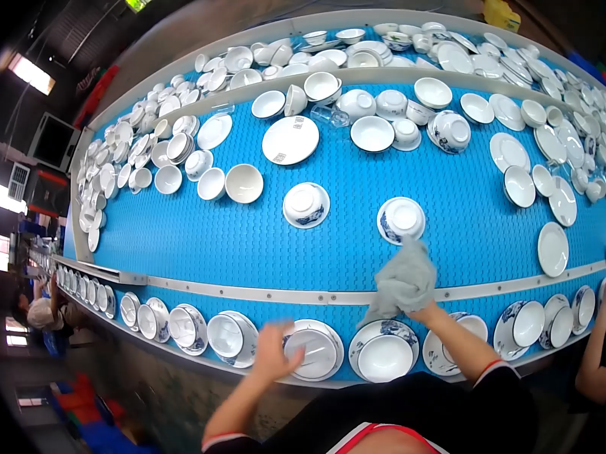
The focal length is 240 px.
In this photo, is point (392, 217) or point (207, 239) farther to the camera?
point (207, 239)

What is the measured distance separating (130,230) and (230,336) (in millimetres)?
637

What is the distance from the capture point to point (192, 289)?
622 mm

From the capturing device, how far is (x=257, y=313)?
553mm

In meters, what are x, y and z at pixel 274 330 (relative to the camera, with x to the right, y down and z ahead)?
(-0.052, 0.176, 0.374)

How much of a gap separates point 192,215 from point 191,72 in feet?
2.83

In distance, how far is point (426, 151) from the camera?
52.4 centimetres

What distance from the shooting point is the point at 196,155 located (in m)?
0.67

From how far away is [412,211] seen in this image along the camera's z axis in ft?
1.52

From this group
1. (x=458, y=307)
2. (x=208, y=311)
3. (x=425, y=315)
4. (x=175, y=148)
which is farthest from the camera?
(x=175, y=148)

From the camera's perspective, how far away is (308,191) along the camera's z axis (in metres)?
0.53

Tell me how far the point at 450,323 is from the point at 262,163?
59.4 centimetres

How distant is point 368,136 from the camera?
52.5 centimetres

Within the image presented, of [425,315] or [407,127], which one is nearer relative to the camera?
[425,315]

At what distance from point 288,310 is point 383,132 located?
48.6 centimetres

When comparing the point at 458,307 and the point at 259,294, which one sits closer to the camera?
the point at 458,307

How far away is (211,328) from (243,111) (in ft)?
2.19

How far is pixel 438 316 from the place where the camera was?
1.072ft

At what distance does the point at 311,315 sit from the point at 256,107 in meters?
0.61

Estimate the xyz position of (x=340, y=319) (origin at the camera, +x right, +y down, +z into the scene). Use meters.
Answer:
(0.082, 0.210, 0.500)

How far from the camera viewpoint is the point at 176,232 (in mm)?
687

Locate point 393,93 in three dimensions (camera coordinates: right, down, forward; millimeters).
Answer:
(241, -368, 534)

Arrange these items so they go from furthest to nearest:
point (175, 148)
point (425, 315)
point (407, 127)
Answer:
point (175, 148), point (407, 127), point (425, 315)
